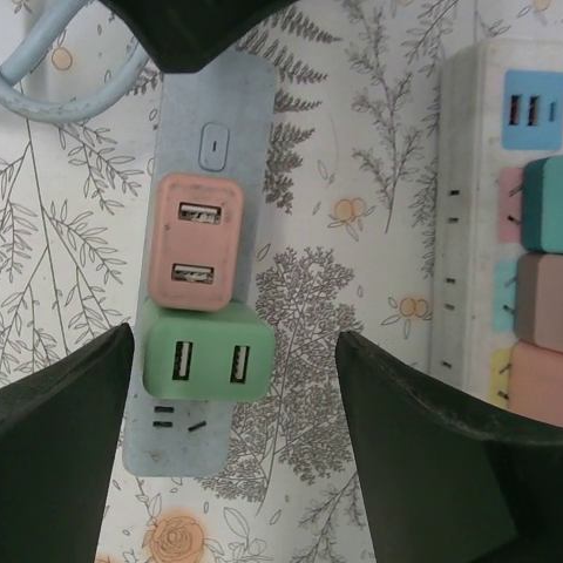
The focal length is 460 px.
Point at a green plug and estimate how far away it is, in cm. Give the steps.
Pixel: (208, 361)
Edge pixels: (142, 350), (274, 351)
Size in pixels = √((274 - 142)² + (351 - 350)²) = 132 px
Physical size ≈ 4.1 cm
Depth = focal length × physical size / size in pixels = 460 × 4.1 / 132 = 14.3 cm
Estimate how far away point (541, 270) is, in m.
0.20
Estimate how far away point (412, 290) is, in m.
0.24
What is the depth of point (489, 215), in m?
0.21
